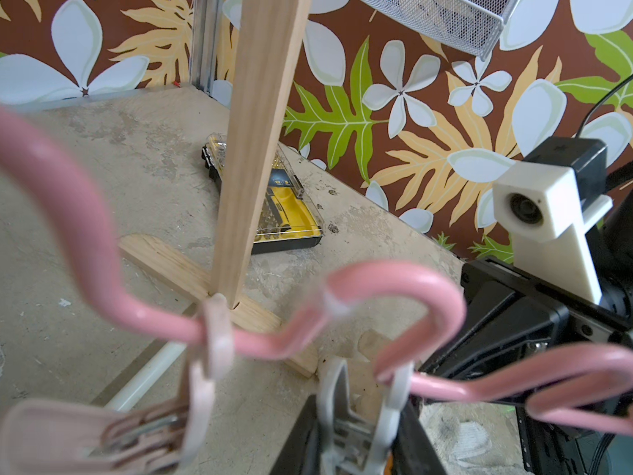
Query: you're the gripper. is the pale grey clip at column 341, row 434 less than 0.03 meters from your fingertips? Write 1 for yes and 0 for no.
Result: 1
